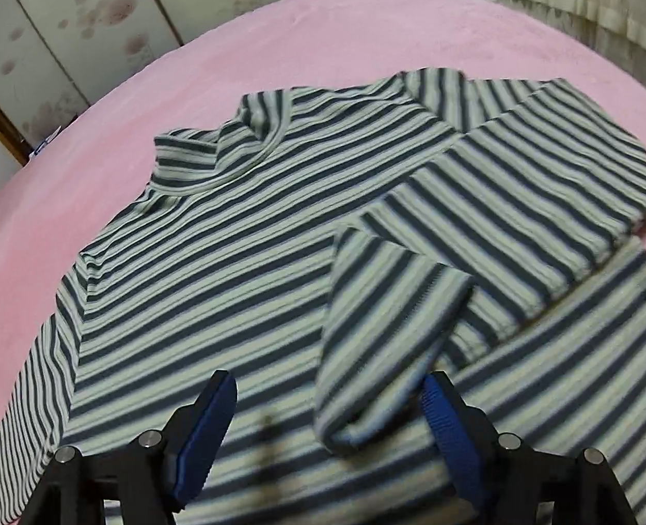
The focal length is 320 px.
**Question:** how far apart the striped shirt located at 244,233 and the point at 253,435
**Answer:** Approx. 0.124 metres

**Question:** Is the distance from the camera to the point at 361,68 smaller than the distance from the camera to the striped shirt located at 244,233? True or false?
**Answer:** False

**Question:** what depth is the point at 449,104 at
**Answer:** Approx. 0.219 metres

